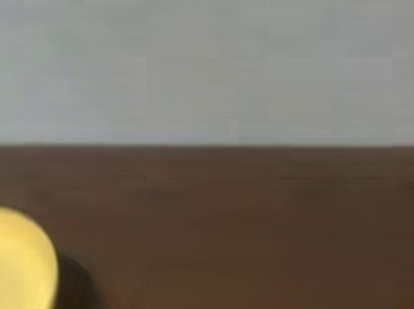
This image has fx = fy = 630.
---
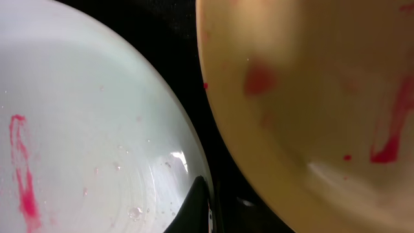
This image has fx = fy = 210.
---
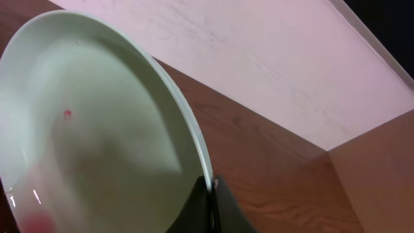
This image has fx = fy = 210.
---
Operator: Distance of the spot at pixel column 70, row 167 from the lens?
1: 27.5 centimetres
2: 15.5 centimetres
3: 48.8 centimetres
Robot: 2
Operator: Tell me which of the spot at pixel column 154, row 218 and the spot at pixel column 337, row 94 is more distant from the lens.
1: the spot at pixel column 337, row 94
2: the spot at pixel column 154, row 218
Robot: 1
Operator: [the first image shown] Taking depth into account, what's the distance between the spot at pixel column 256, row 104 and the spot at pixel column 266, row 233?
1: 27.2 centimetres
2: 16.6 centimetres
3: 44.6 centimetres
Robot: 2
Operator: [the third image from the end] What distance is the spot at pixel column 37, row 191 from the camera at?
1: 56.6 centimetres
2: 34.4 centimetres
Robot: 1
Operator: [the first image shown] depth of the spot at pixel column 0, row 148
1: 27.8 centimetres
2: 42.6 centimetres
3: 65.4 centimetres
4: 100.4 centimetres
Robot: 3
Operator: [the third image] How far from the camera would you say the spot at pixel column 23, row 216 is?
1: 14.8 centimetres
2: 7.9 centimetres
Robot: 1
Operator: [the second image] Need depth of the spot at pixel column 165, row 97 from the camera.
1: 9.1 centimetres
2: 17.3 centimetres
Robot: 1
